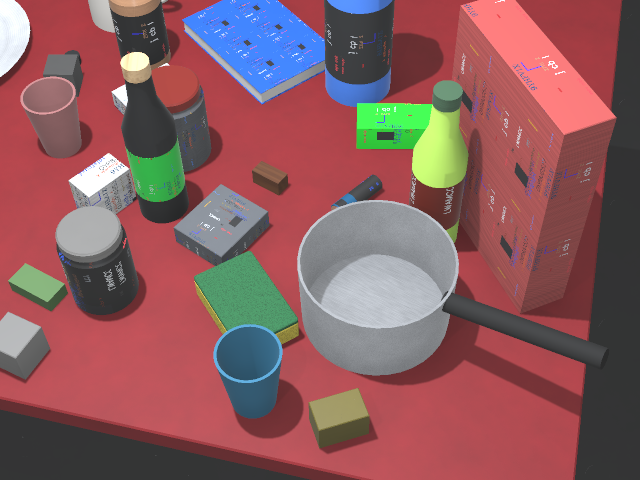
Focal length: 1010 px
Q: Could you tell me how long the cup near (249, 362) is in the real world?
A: 10cm.
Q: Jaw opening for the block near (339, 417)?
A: 6cm.
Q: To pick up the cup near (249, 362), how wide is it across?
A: 7cm.
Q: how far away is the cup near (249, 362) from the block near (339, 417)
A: 12cm.
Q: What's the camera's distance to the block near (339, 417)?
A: 101cm.
